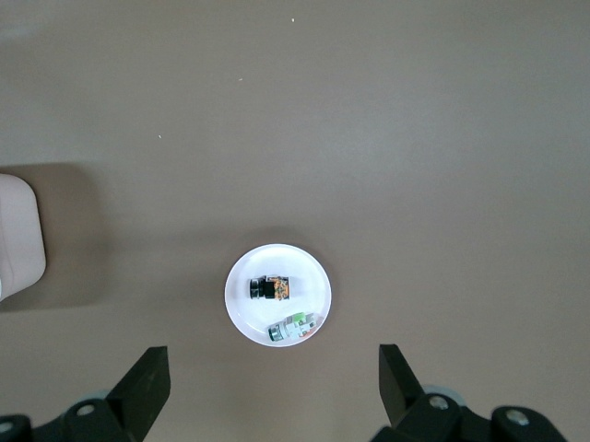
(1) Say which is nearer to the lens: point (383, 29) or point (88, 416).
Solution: point (88, 416)
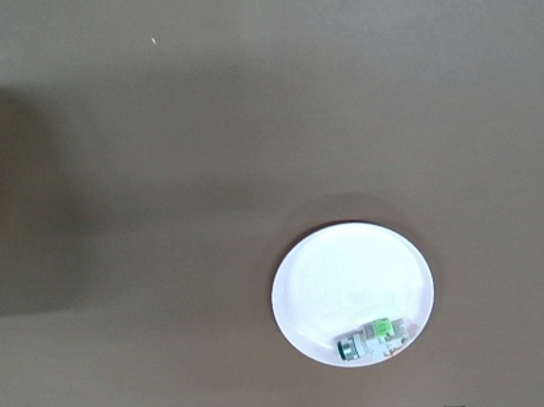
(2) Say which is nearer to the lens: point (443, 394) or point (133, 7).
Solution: point (133, 7)
